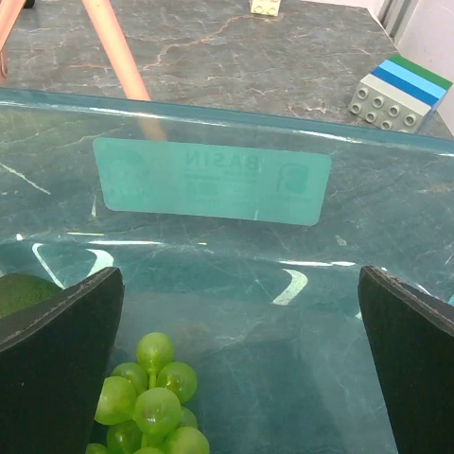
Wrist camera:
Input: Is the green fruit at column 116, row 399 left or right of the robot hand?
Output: left
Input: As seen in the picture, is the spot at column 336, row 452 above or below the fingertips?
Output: below
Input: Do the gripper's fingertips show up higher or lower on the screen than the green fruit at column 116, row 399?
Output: higher
